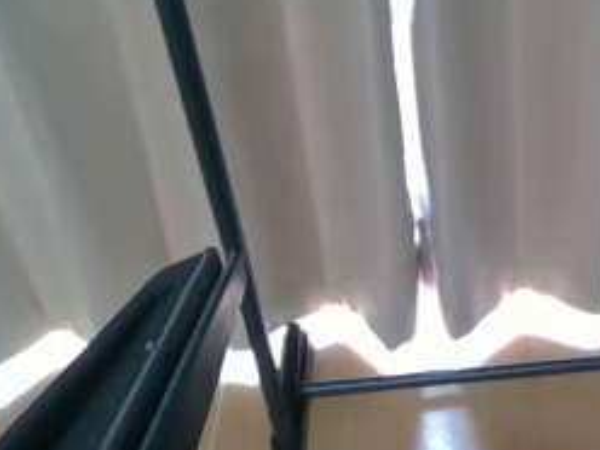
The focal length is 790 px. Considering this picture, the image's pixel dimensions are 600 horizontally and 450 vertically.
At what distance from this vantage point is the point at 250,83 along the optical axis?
2.969ft

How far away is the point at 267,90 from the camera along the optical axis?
3.000 feet

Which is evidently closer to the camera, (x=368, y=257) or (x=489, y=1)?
(x=489, y=1)

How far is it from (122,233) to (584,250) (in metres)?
0.576

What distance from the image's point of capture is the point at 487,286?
102.8cm

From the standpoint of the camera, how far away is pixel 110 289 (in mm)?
1073

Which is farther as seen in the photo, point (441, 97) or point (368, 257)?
point (368, 257)

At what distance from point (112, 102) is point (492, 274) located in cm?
49.5

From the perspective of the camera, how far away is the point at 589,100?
84.6cm

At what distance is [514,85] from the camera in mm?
871

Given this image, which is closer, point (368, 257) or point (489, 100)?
point (489, 100)

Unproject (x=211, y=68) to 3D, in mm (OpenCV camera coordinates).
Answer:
(-85, -160, 880)

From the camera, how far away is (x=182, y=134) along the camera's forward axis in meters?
0.914

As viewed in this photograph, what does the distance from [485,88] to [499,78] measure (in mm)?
19

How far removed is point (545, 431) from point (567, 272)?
0.216 metres

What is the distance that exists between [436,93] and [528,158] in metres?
0.150

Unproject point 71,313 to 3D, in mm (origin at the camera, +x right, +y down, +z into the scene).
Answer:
(-292, 119, 1116)

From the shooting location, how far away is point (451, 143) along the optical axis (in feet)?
2.949

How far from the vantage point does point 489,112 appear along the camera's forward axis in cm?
88.8

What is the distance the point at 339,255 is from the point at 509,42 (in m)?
0.346

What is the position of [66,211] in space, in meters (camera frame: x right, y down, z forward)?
(-0.262, -0.012, 1.000)
